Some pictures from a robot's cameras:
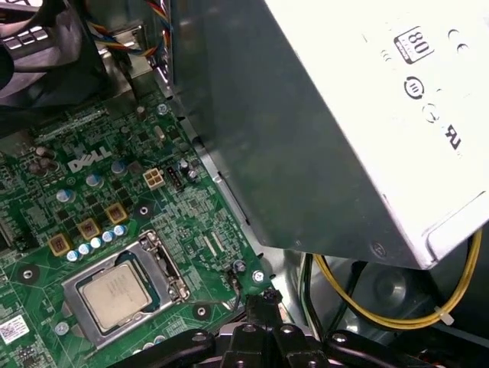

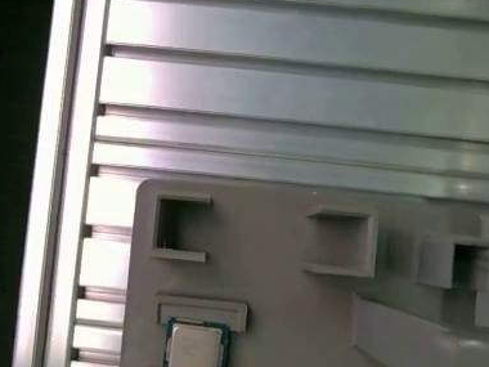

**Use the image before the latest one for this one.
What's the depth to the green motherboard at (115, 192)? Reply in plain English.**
From the look of it, the green motherboard at (115, 192) is 0.196 m from the camera.

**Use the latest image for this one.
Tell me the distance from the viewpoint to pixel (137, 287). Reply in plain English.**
Looking through the camera, pixel (137, 287) is about 0.314 m away.

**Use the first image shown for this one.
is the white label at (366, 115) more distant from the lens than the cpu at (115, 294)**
Nope.

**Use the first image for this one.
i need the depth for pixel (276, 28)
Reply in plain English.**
Along the camera's viewing axis, pixel (276, 28) is 0.079 m out.

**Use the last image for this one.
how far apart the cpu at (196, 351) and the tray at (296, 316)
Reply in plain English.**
The distance from the cpu at (196, 351) to the tray at (296, 316) is 0.067 m.

